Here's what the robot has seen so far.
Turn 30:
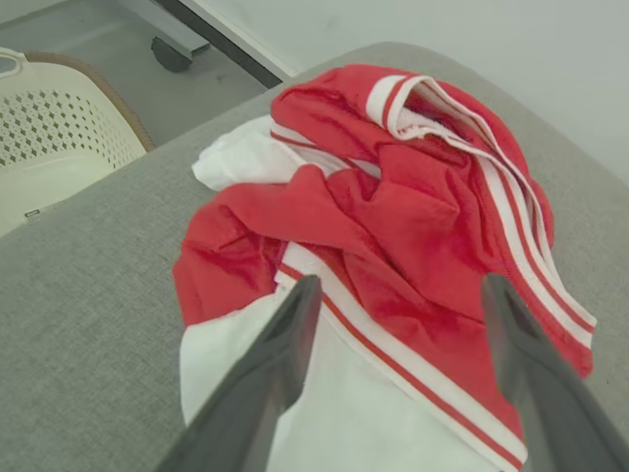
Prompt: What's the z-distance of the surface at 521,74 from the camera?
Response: 461 mm

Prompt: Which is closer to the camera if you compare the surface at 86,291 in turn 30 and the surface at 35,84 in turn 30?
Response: The surface at 86,291 in turn 30

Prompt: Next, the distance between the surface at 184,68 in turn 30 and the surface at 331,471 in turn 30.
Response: 799 mm

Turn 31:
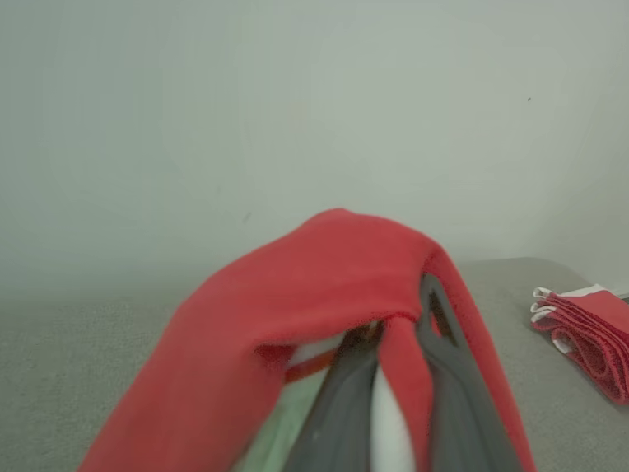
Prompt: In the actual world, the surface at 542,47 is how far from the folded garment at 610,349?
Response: 425 mm

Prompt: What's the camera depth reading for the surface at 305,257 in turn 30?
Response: 181 mm

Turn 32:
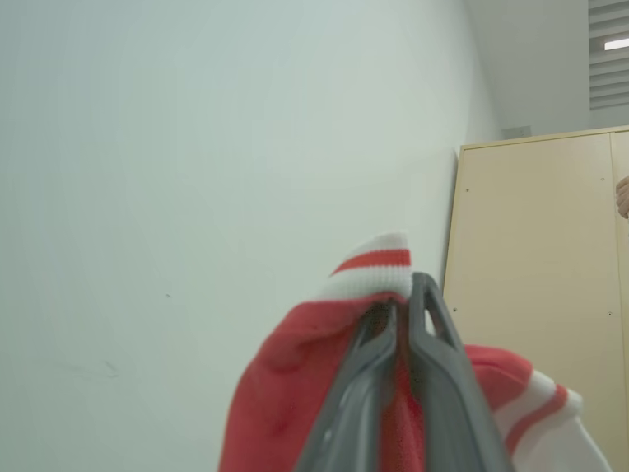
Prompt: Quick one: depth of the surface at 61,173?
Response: 499 mm

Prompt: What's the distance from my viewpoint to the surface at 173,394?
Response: 570 mm

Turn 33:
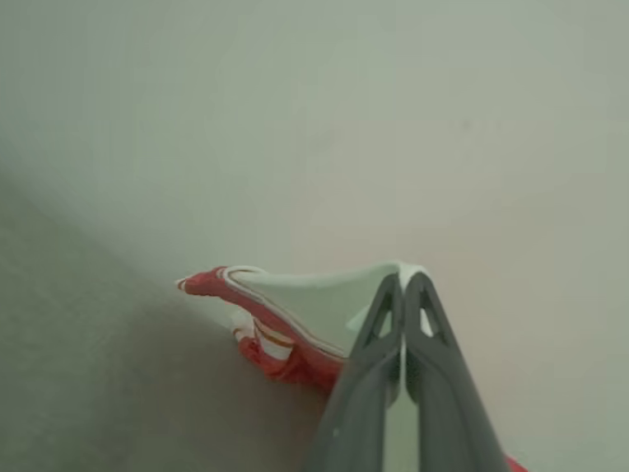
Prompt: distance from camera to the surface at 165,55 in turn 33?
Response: 384 mm

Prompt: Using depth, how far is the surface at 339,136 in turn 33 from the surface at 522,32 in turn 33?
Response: 207 mm

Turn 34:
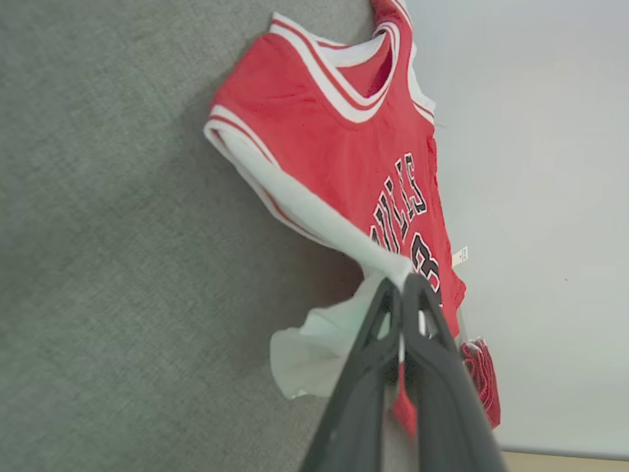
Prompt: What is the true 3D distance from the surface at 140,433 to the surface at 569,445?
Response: 1355 mm

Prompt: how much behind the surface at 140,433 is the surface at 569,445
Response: 880 mm

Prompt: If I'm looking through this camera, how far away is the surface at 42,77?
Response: 153 mm

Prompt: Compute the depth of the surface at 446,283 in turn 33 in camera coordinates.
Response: 442 mm

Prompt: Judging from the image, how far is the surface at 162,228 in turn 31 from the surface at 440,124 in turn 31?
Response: 376 mm

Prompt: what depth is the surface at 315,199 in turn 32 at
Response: 832 mm

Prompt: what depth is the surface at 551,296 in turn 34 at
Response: 773 mm

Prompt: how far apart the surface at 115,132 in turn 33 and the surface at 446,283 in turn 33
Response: 360 mm

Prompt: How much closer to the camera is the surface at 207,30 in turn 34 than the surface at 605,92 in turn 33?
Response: 164 mm

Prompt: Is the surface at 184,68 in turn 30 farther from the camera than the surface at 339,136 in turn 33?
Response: Yes

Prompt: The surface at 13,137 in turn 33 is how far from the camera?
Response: 406 mm

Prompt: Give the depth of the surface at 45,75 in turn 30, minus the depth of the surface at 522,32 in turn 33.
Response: 214 mm

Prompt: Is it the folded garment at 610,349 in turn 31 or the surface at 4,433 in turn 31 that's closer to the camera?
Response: The surface at 4,433 in turn 31

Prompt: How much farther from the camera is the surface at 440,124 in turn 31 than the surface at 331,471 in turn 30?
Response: 384 mm

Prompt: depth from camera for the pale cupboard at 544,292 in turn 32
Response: 1075 mm

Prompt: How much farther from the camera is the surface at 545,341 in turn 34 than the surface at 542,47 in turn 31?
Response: 324 mm

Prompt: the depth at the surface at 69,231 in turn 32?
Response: 501 mm

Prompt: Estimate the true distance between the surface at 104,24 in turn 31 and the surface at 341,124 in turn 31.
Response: 242 mm

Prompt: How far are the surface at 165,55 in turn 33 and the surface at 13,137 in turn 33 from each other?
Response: 155 mm

